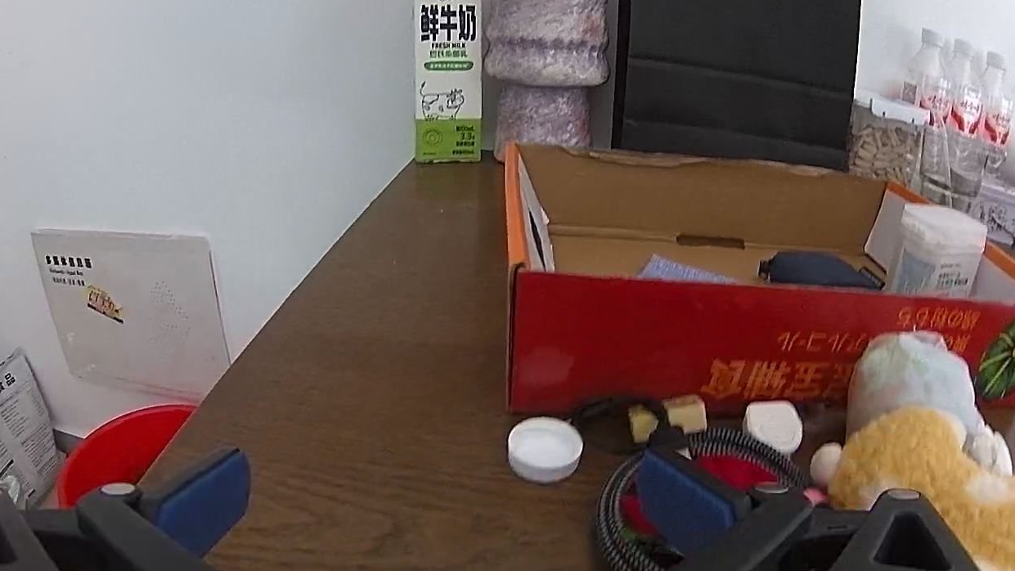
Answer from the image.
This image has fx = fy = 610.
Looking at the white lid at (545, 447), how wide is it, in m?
0.030 m
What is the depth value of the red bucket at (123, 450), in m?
0.935 m
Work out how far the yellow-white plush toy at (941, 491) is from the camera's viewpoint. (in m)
0.141 m
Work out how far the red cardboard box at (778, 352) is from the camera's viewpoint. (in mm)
237 mm
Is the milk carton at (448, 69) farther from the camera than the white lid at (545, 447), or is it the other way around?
The milk carton
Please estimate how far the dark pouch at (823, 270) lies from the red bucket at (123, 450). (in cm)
103.5 cm
